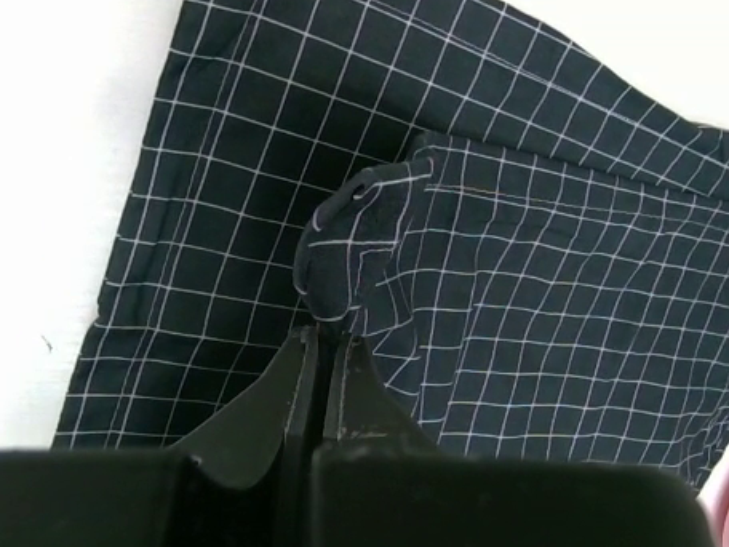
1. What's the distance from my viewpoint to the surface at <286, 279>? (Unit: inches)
approx. 9.4 in
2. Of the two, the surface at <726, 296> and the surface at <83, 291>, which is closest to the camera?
the surface at <83, 291>
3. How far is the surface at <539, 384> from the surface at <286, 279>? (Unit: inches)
approx. 5.9 in
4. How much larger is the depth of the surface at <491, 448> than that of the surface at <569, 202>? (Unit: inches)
approx. 1.6 in
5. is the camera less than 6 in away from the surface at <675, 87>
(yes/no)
no
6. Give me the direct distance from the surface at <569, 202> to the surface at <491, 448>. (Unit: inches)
approx. 5.1 in
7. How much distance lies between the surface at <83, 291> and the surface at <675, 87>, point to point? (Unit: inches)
approx. 10.3 in
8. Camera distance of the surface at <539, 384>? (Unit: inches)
approx. 12.4 in
